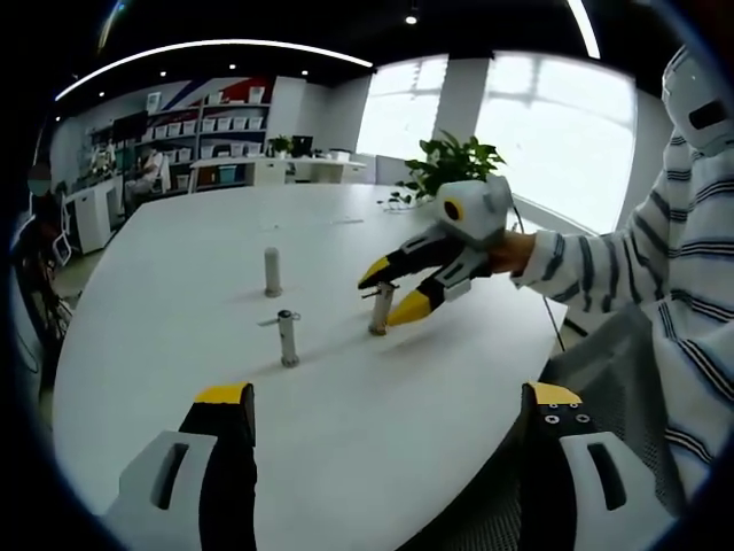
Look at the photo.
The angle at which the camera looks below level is 29 deg.
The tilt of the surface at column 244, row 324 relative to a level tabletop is 0 deg.
